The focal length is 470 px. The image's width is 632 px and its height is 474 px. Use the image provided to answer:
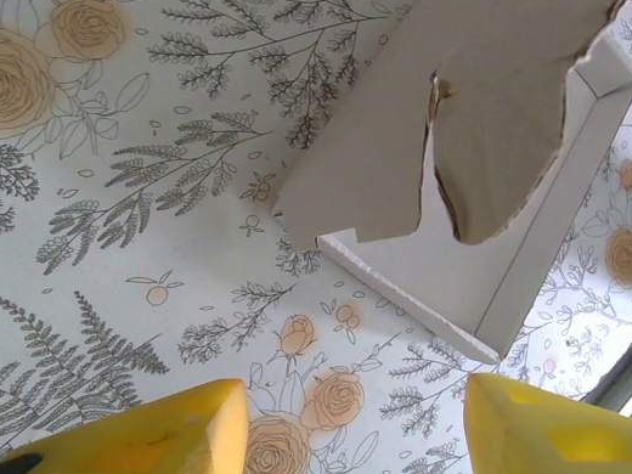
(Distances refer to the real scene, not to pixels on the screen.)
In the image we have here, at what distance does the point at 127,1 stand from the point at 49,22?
0.104 ft

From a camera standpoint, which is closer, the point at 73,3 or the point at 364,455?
the point at 73,3

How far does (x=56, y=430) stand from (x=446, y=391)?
0.184 m

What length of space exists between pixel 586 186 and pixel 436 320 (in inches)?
5.33

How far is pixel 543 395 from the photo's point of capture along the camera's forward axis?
0.255ft

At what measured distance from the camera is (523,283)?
0.850 feet

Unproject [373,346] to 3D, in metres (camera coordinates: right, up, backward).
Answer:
(0.030, -0.056, -0.241)

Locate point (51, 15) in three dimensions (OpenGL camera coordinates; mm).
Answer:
(-107, 90, -196)

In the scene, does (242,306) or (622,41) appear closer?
(242,306)

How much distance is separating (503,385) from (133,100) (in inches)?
7.35

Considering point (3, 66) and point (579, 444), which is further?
point (3, 66)

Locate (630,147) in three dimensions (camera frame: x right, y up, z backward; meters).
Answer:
(0.217, 0.062, -0.309)

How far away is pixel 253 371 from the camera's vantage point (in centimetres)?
22.1

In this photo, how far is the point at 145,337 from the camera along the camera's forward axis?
20.6cm

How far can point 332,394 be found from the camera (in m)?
0.233

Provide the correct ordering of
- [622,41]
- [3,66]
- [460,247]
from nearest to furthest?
1. [3,66]
2. [460,247]
3. [622,41]

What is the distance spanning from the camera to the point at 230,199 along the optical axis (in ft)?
0.717

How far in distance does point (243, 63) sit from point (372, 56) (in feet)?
0.225

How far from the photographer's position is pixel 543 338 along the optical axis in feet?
0.916

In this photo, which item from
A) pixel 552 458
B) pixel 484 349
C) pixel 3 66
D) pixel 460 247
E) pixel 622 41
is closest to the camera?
pixel 552 458

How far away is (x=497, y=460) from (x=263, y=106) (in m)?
0.187

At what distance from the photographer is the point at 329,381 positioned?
233 millimetres

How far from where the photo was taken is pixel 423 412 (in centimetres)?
25.0
